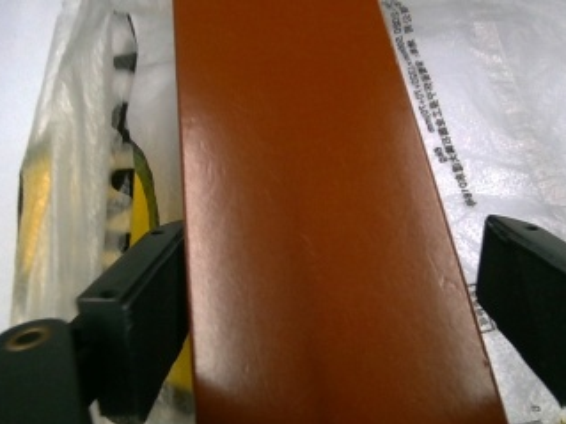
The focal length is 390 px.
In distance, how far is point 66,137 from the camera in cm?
9.6

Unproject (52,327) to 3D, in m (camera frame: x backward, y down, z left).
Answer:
(-0.061, 0.018, 0.036)

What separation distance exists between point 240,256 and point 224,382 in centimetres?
2.0

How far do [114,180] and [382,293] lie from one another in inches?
2.87

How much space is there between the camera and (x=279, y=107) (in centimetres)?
7.8

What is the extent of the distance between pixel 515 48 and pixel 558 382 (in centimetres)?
12.3

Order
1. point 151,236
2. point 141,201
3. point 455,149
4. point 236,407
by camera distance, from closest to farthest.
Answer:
point 236,407
point 151,236
point 141,201
point 455,149

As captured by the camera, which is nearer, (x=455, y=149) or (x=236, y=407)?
(x=236, y=407)

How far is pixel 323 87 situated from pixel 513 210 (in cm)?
8.4

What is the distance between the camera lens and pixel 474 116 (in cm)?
13.3

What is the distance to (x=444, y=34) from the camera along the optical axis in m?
0.143

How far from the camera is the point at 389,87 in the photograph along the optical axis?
77mm

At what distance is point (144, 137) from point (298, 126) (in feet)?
0.204

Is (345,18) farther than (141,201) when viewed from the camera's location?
No

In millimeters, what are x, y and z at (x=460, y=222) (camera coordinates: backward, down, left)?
(-122, 3, -58)

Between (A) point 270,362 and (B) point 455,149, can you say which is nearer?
(A) point 270,362

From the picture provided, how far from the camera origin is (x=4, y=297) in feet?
0.425

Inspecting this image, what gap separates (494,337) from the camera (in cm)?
11.0

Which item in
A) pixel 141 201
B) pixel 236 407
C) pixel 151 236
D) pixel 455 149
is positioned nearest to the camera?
pixel 236 407

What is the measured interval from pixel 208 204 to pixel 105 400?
36 mm

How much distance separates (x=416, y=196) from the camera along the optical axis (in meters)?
0.068

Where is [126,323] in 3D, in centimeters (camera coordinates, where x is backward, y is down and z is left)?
(-6.1, 1.7, 2.4)

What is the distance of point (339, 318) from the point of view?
62mm
